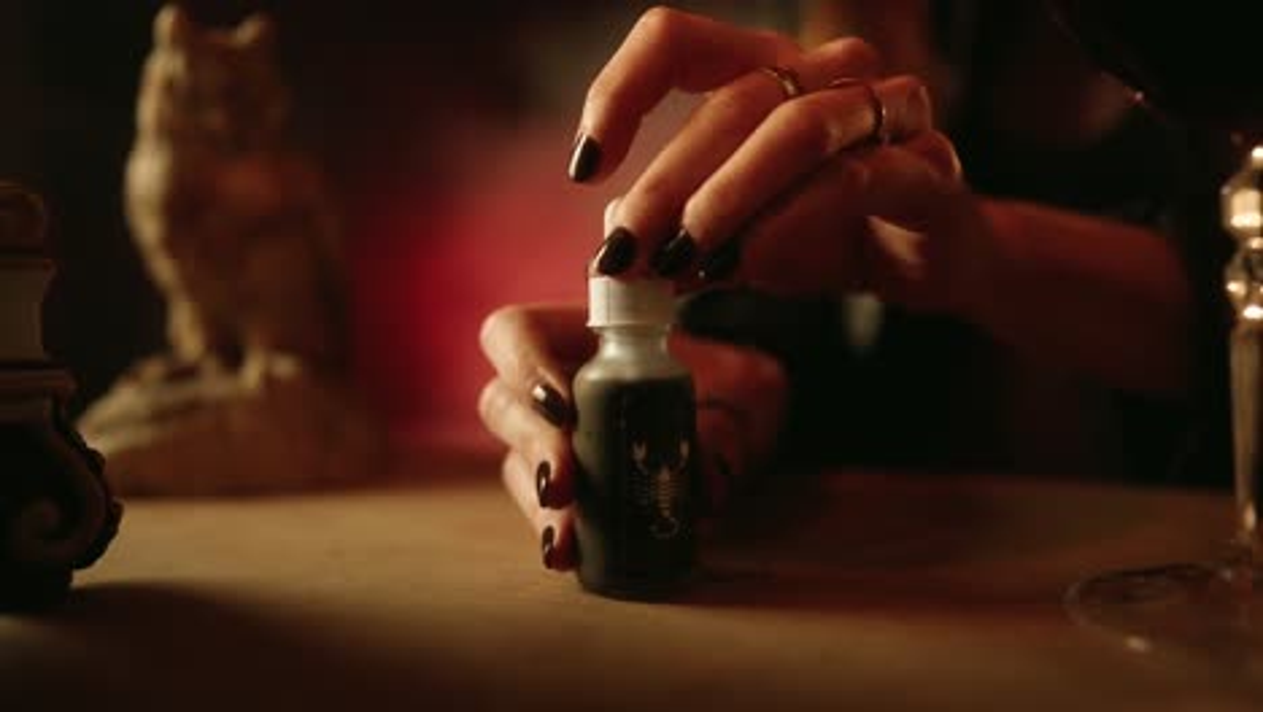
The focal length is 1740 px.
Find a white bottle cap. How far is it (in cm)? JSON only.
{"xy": [630, 303], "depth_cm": 47.2}
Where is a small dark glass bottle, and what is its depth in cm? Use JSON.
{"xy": [635, 446], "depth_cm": 47.0}
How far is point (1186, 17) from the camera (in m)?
0.419
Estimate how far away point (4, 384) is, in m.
0.465
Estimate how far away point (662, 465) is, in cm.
47.3
